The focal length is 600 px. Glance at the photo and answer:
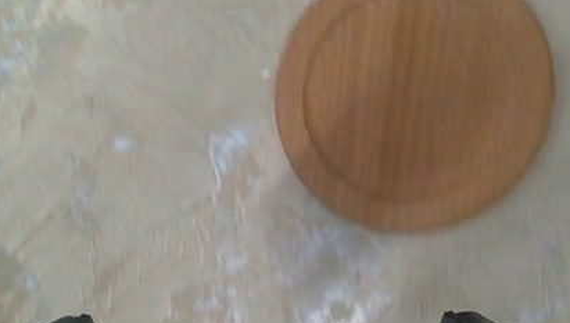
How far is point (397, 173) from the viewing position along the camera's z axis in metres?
0.196

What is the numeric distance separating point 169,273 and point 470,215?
11.6 centimetres

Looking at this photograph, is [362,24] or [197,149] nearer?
[362,24]

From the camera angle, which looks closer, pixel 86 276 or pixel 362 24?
pixel 362 24

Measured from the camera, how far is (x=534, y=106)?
0.182 metres

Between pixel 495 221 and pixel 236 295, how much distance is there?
0.317 ft

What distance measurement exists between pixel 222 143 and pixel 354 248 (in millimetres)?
63

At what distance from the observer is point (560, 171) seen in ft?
0.599

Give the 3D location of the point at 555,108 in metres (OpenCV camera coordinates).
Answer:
(0.084, -0.016, 0.185)

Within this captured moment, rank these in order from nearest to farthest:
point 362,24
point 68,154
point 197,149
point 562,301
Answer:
point 562,301 < point 362,24 < point 197,149 < point 68,154

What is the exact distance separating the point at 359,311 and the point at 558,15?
0.374ft

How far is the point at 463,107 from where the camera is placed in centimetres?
19.0

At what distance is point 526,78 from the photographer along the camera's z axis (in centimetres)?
18.3

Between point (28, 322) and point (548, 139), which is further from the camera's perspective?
point (28, 322)

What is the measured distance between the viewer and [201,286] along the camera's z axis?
225mm

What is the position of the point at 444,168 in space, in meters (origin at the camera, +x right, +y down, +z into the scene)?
(0.051, 0.003, 0.191)

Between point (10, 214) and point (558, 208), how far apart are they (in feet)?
0.718

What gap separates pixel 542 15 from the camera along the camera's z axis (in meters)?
0.188

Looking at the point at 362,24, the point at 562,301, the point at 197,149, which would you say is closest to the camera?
the point at 562,301

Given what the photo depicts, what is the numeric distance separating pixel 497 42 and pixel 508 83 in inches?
0.52

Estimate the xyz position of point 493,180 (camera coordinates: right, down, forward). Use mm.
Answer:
(65, 6, 186)

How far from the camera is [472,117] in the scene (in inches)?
7.42

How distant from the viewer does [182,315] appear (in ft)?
0.748
